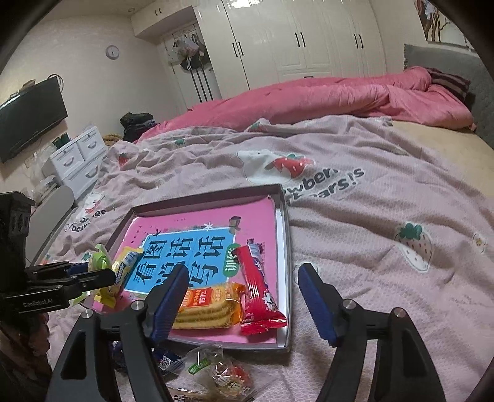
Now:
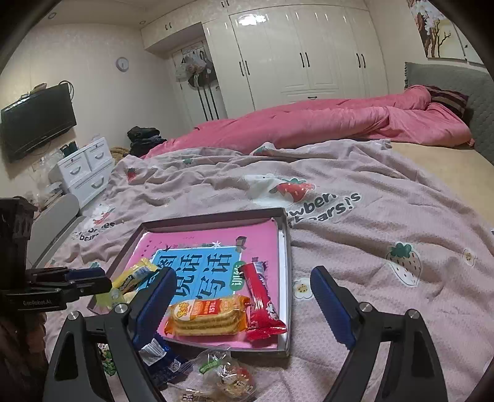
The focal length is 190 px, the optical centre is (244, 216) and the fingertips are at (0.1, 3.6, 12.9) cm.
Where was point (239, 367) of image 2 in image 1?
[233, 367]
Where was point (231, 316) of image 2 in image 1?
[223, 308]
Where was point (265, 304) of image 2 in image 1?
[262, 293]
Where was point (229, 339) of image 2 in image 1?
[222, 333]
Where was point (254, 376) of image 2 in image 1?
[251, 375]
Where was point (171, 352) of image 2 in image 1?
[159, 349]
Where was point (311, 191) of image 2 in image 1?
[310, 166]
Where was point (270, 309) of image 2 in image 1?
[267, 299]
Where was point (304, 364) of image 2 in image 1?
[307, 361]
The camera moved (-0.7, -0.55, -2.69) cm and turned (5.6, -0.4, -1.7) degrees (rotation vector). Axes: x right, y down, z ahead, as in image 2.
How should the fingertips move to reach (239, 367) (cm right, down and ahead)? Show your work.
Same point in image 1: (233, 367)
Lens distortion: large, but it mostly cancels out here
Corrected for the turn = (233, 367) rotated by (-5.6, 0.4, 1.7) degrees = (228, 399)
Parallax in y = 399 - 367 = 32 px
Pixels from centre = 399 - 216 = 183 px
Depth = (focal length * move down - pixels from centre * move ahead) / parallax = (190 * (-0.55) - 183 * (-2.69)) / 32 = (-104.5 - (-492.27)) / 32 = 387.77 / 32 = 12.1 cm
Right of the camera: about -0.4 cm
Down from the camera: about 12.6 cm
From the fingertips = (right, down, depth) - fingertips = (-0.4, 12.6, 12.1) - (0.1, 3.6, 12.9) = (-0.5, 9.0, -0.8) cm
Between the fingers? no
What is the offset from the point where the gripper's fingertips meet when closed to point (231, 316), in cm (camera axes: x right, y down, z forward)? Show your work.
Same point in image 1: (223, 308)
Lens distortion: too large to triangulate
Depth by eye: about 17.7 cm
Right of the camera: about -1.4 cm
Down from the camera: about 10.4 cm
From the fingertips = (right, down, depth) - fingertips = (-1.4, 10.4, 17.7) - (0.1, 3.6, 12.9) = (-1.5, 6.8, 4.8) cm
Between the fingers? no
